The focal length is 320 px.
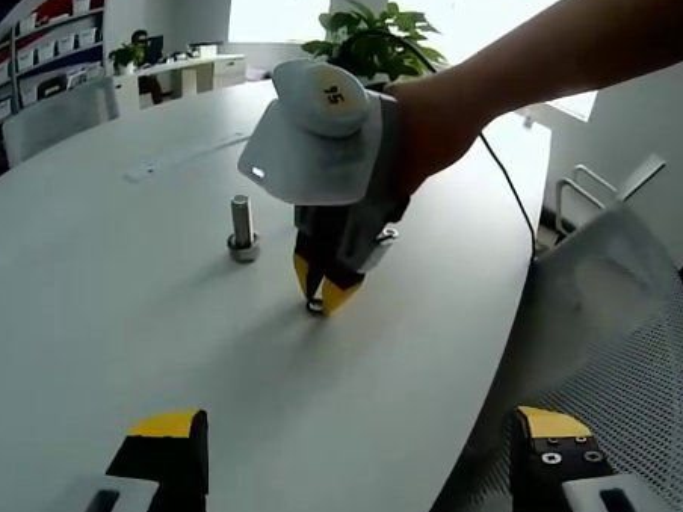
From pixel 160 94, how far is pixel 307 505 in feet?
12.525

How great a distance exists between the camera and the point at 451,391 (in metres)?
0.231

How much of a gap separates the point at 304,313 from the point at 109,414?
7.59 inches

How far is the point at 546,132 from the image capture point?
137.7cm

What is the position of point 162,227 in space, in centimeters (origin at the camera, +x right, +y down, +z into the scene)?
(-22.7, -3.9, 36.1)

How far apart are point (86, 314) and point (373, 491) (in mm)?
302

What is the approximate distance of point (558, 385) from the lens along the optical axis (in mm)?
207

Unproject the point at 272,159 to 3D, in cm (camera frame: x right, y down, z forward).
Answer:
(-3.5, -4.9, 15.4)

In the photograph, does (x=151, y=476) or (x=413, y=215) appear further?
(x=413, y=215)

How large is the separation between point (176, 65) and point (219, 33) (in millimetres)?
2028

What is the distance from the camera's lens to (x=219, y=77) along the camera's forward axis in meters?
2.879

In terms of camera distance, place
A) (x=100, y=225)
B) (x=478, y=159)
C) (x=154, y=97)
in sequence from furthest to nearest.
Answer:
(x=154, y=97), (x=478, y=159), (x=100, y=225)

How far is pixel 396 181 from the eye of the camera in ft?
0.652

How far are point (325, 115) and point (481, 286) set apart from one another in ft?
0.920

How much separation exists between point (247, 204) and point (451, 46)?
2723mm

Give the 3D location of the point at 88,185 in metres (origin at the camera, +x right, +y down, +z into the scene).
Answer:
(-0.468, -0.140, 0.447)

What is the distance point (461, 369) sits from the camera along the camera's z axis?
0.814 feet

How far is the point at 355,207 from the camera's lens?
20.0 cm

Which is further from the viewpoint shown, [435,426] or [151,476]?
[435,426]

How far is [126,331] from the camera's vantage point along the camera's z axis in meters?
0.237

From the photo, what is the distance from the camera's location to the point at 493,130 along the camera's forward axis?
40.62 inches

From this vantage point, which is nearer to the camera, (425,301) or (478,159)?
(425,301)

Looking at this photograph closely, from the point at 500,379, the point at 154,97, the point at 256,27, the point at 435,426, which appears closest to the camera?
the point at 435,426
